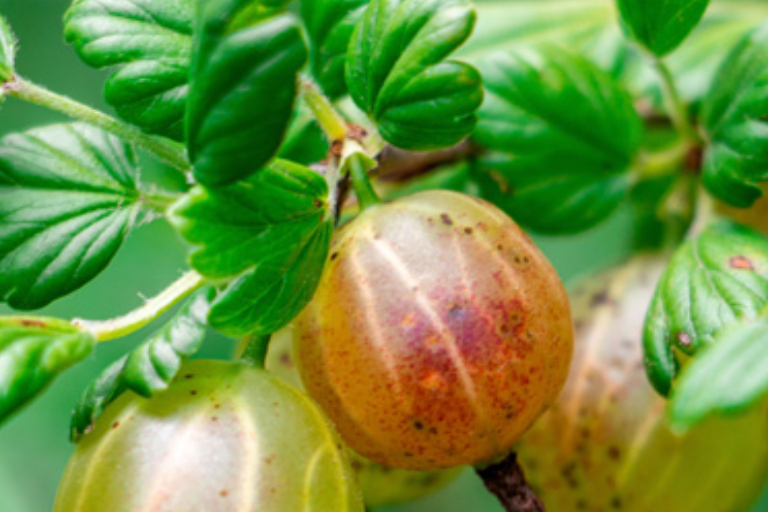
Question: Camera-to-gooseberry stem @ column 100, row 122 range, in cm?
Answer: 11.1

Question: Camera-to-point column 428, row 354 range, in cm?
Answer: 10.3

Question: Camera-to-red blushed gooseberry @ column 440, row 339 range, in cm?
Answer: 10.3

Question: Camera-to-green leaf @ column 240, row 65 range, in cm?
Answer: 9.5

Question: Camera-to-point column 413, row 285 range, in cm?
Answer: 10.3

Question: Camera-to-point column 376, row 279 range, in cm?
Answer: 10.4

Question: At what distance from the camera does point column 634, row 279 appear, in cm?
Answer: 12.9

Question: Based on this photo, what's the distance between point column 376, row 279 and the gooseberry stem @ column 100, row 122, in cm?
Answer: 2.0

